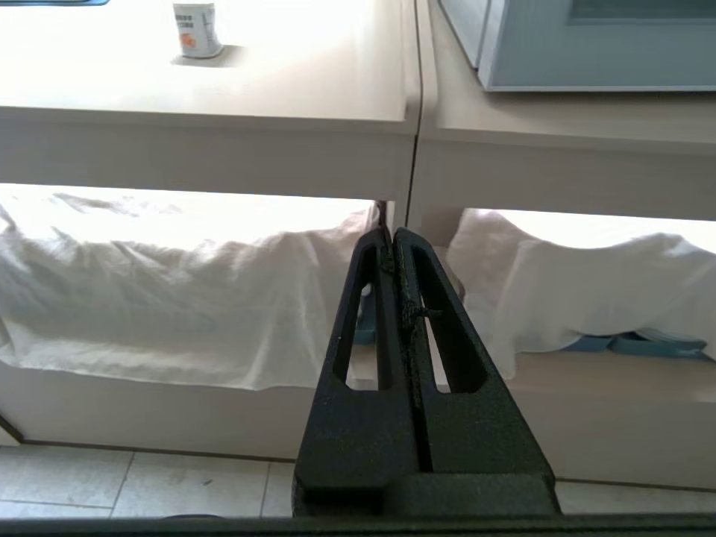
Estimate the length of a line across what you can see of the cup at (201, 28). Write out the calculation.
Real span ≈ 4.1 cm
Endpoints: (179, 33), (214, 26)
Span in pixels = √((214 - 179)² + (33 - 26)²) = 36 px
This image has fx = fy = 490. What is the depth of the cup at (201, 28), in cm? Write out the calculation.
Depth = focal length · real span / span in pixels = 490 · 4.1 / 36 = 55.8 cm
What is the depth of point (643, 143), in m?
0.469
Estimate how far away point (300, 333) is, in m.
0.817
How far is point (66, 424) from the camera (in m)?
1.062
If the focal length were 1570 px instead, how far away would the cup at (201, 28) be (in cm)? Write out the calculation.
Depth = focal length · real span / span in pixels = 1570 · 4.1 / 36 = 178.8 cm
